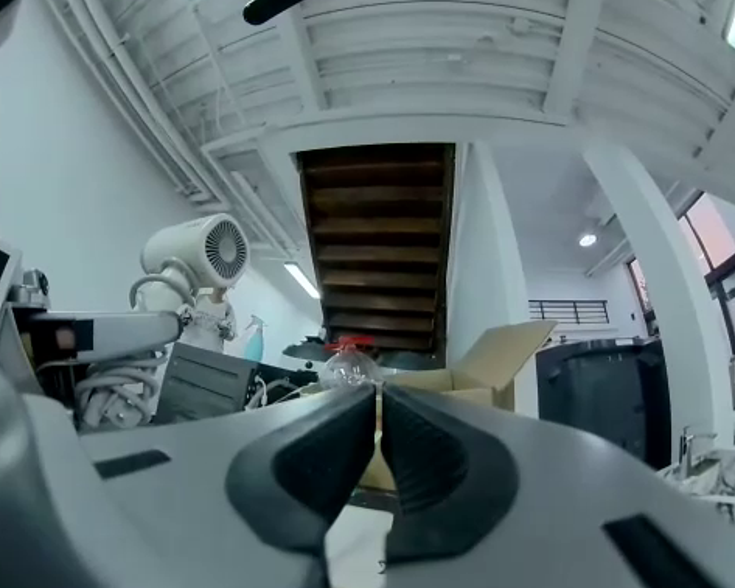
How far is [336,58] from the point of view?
1.10 meters

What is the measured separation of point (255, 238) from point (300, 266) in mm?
731

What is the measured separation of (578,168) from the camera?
2773 millimetres

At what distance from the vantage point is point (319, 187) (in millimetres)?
1972

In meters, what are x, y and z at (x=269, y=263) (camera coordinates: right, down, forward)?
(-1.472, -0.435, 3.366)

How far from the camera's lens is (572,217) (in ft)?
12.23

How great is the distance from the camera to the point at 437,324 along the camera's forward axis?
248.2 cm

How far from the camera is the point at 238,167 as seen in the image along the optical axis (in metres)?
1.97

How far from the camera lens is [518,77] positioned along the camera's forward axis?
3.265ft

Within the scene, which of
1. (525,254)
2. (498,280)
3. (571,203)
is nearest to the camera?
(498,280)

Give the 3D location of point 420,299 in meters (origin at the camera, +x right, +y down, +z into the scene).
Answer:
(0.543, 0.061, 2.381)

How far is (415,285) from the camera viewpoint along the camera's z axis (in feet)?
7.24

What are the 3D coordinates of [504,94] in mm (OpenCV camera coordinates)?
(947, -1369, 1135)

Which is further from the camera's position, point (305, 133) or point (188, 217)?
point (188, 217)

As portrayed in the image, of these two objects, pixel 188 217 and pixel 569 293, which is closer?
pixel 188 217

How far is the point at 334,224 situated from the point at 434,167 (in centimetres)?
100.3

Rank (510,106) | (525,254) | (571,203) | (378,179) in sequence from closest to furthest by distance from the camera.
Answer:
1. (510,106)
2. (378,179)
3. (571,203)
4. (525,254)

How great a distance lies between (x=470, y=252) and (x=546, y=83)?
1.36 meters

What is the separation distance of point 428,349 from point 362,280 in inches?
44.22

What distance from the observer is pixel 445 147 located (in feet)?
5.06

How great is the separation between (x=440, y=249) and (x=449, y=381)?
1283mm

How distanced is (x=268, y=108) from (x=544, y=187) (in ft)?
14.49
